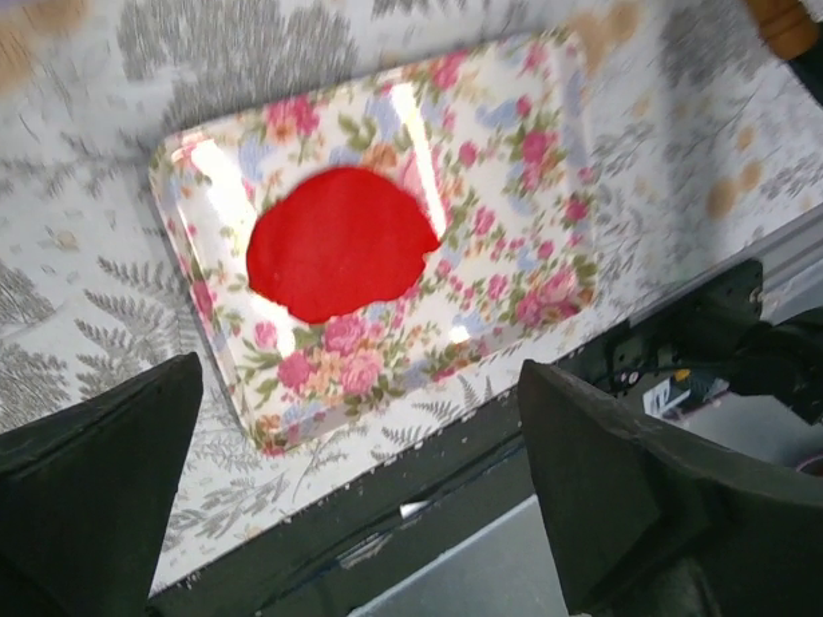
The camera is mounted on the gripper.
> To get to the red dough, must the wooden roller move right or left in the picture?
Left.
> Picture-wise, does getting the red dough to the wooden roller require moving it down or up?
Up.
